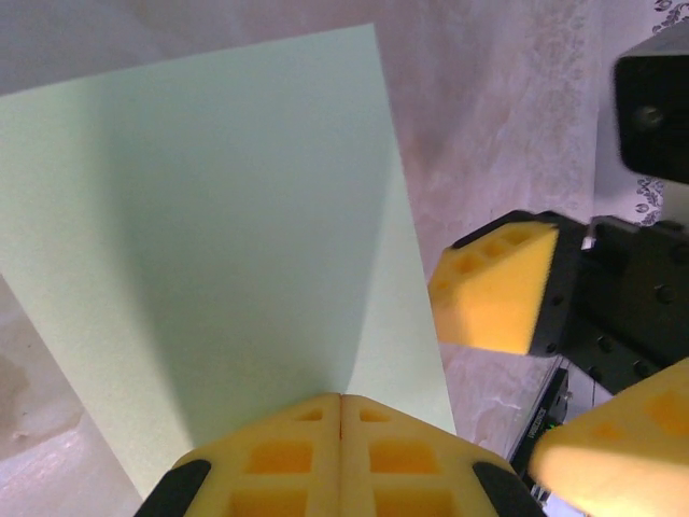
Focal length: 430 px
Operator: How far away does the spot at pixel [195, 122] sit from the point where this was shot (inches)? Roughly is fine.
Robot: Approximately 3 in.
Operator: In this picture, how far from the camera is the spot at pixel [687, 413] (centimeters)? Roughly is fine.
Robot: Approximately 9 cm.
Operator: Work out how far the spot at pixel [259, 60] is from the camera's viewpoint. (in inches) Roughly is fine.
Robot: Approximately 3 in.
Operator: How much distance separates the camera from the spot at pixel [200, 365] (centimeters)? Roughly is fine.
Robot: Approximately 9 cm.
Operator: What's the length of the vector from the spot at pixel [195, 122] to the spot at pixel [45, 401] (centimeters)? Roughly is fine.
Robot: Approximately 7 cm.
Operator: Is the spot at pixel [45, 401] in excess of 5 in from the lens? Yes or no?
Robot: No.
